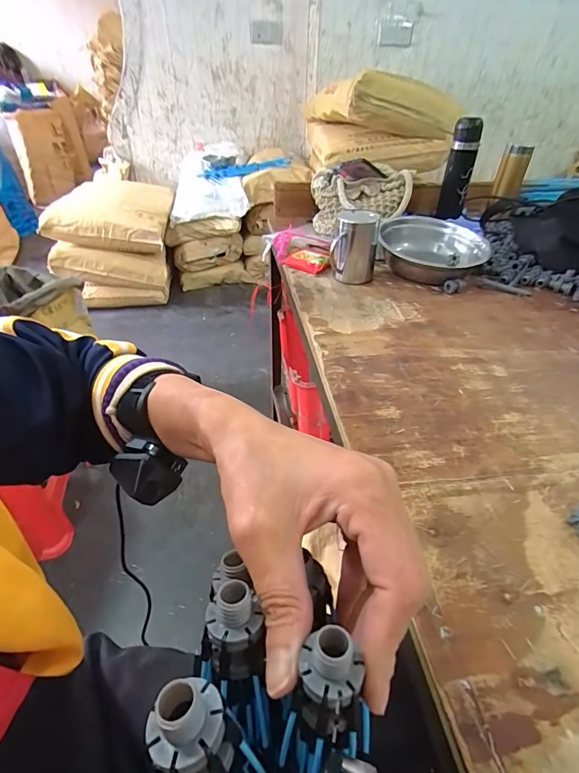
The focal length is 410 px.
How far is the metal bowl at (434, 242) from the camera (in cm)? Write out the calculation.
Opposite edges: (378, 231), (490, 256)
Real size ≈ 23.0 cm
Size in pixels = √((490 - 378)² + (256 - 231)²) = 115 px
Depth = focal length · real size / size in pixels = 410 · 23.0 / 115 = 82.0 cm
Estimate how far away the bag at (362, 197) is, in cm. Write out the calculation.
Opposite edges: (310, 192), (412, 192)
Real size ≈ 24.1 cm
Size in pixels = 412 - 310 = 102 px
Depth = focal length · real size / size in pixels = 410 · 24.1 / 102 = 96.9 cm
